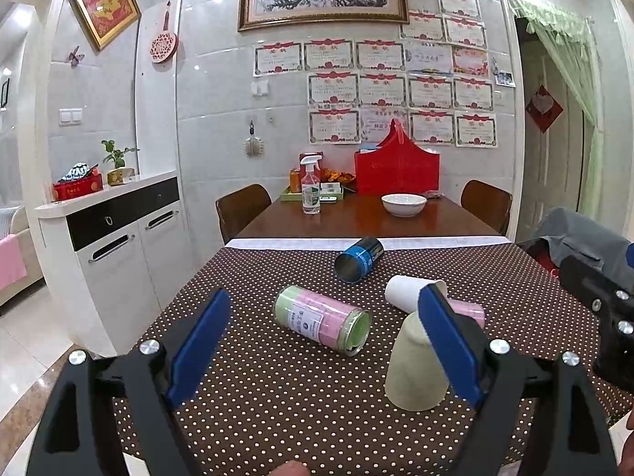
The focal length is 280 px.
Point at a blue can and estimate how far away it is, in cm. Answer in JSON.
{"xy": [359, 260], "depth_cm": 53.0}
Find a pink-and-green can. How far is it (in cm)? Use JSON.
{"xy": [323, 320], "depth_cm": 34.7}
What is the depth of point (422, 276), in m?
0.554
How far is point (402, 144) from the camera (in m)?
1.250
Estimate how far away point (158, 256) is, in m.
1.334
